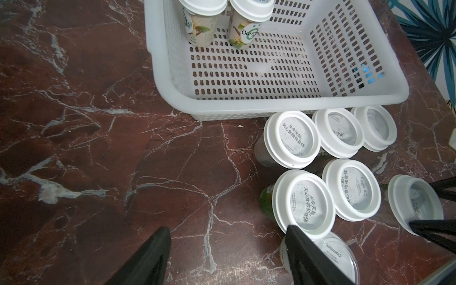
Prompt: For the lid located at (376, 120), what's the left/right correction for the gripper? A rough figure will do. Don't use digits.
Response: right by twenty-four centimetres

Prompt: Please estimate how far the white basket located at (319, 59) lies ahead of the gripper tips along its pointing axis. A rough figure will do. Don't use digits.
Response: thirty-two centimetres

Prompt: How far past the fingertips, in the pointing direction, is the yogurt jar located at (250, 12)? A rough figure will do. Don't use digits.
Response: twenty-three centimetres

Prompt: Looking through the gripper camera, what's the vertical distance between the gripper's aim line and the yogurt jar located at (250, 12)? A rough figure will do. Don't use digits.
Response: up by fourteen centimetres

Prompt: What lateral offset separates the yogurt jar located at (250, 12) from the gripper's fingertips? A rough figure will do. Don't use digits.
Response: right by three centimetres

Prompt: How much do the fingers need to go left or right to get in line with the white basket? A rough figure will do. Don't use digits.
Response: right by twenty centimetres

